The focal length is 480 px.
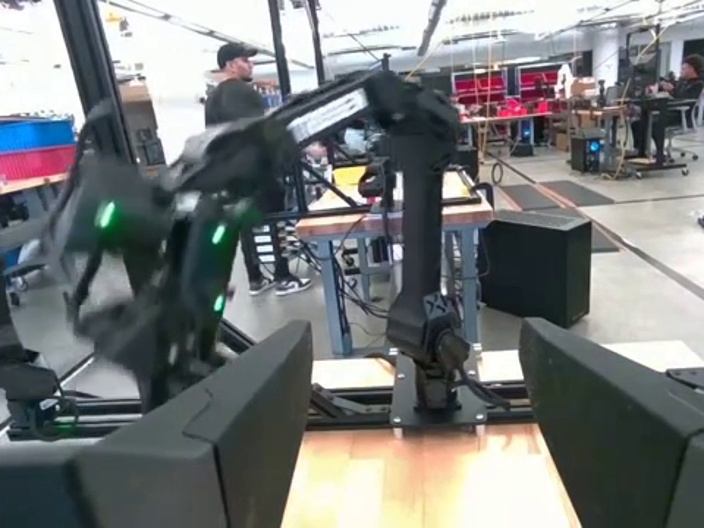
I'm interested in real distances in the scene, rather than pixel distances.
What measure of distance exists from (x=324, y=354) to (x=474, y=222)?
1.09m

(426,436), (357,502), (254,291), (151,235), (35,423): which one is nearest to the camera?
(151,235)

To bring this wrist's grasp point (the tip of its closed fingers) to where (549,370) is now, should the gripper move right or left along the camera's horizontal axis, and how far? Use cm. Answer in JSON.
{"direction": "right", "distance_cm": 2.2}

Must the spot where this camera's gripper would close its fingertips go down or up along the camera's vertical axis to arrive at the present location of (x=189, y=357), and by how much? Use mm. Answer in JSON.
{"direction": "down", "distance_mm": 56}

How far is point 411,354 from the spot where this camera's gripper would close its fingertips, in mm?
513

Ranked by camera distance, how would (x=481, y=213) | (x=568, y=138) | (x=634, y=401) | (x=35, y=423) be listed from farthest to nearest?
(x=568, y=138)
(x=481, y=213)
(x=35, y=423)
(x=634, y=401)

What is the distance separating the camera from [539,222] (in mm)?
2439

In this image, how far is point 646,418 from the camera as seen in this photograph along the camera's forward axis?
63 millimetres

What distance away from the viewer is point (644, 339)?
2.25m

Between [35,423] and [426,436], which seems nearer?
[426,436]

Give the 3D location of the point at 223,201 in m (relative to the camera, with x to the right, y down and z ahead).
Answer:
(-0.103, -0.050, 0.389)

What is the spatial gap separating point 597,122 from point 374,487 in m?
5.97

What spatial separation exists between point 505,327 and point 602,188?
351.6 centimetres

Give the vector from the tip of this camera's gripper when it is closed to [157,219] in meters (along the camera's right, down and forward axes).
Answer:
(-0.161, -0.051, 0.252)

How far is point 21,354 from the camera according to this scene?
26.86 inches

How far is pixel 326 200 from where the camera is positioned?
7.097 ft

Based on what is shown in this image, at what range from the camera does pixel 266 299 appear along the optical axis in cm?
320.5

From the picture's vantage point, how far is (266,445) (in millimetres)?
72

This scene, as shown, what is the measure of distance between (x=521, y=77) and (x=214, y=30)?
329.2 centimetres

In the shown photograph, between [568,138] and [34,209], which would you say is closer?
[34,209]

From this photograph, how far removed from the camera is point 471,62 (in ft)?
16.51

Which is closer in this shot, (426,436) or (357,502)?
(357,502)

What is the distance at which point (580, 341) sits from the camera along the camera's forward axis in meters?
0.09

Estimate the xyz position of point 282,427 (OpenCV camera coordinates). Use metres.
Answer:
(-0.011, 0.027, 0.080)

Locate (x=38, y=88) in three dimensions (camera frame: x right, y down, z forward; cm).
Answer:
(-295.0, -165.7, 461.3)

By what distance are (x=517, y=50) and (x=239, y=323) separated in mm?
4211

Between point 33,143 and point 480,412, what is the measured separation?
12.958 ft
